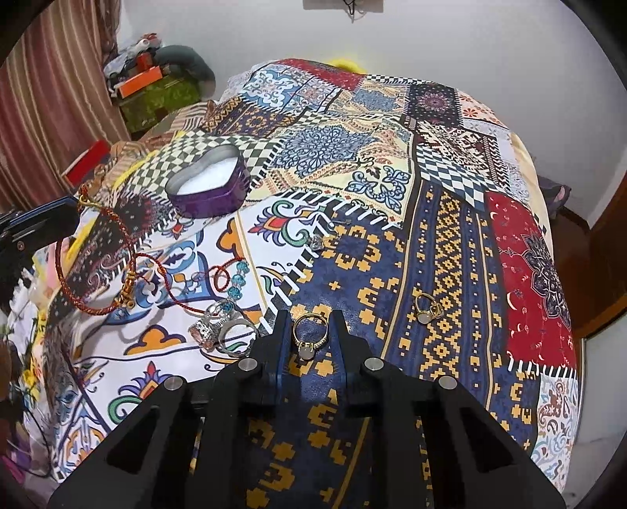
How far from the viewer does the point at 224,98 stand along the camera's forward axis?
50.1 cm

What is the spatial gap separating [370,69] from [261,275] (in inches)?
53.68

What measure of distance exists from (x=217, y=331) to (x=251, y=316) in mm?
21

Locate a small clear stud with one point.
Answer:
(315, 242)

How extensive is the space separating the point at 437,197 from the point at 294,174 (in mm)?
152

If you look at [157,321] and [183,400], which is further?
[157,321]

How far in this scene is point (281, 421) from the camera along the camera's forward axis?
8.9 centimetres

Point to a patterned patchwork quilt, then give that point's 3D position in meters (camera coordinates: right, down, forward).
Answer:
(451, 234), at (0.126, -0.021, 0.182)

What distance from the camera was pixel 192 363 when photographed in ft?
0.357

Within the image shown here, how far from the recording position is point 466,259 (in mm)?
165

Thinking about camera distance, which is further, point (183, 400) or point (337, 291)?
point (337, 291)

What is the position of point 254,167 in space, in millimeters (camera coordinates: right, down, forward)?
(-63, -114, 281)

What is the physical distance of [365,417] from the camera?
9.1 cm

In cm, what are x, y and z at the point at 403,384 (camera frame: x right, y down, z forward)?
(3.2, 4.1, 6.6)

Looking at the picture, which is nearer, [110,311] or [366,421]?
[366,421]

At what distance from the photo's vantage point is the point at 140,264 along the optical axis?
0.548 ft

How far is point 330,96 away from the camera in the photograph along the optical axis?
0.479 metres

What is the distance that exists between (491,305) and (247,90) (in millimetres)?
570

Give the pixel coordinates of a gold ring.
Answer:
(309, 333)

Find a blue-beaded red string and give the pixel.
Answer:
(235,278)

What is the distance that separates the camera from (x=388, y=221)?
18.3cm
